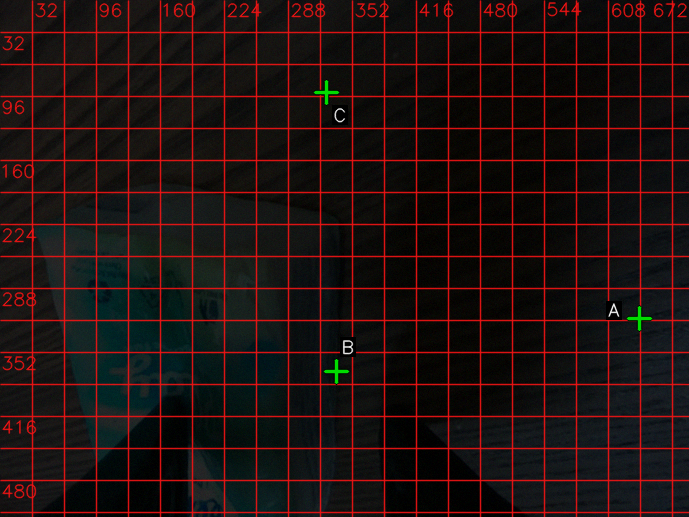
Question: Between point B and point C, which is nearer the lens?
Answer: point C

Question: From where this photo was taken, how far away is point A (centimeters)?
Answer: 8.1

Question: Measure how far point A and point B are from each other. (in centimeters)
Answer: 5.6

